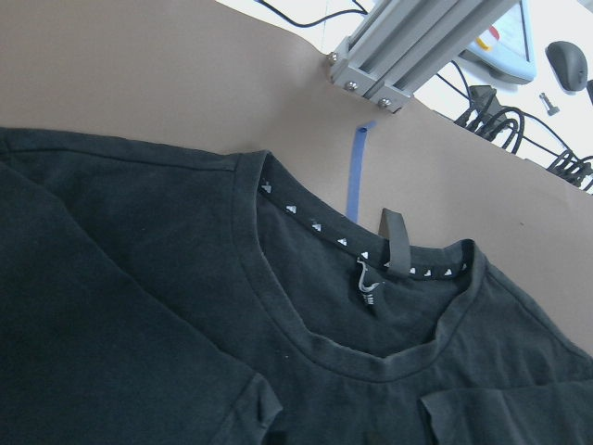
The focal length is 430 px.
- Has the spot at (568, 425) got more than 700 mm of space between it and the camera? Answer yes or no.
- No.
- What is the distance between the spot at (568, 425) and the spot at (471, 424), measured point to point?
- 107 mm.
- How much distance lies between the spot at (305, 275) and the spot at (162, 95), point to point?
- 143 mm.
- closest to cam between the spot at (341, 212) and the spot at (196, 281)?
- The spot at (196, 281).
